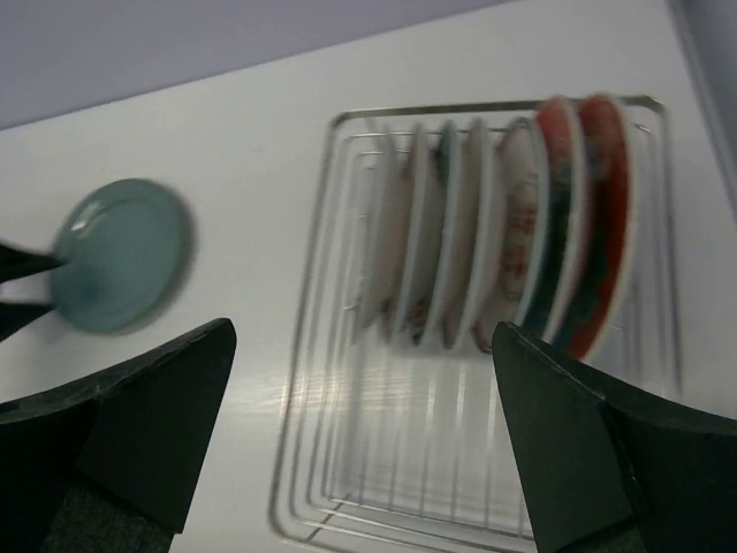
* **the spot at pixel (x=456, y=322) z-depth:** 12.6 in
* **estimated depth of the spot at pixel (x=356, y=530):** 17.6 in
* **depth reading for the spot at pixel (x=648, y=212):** 18.1 in
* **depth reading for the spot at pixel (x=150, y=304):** 22.3 in
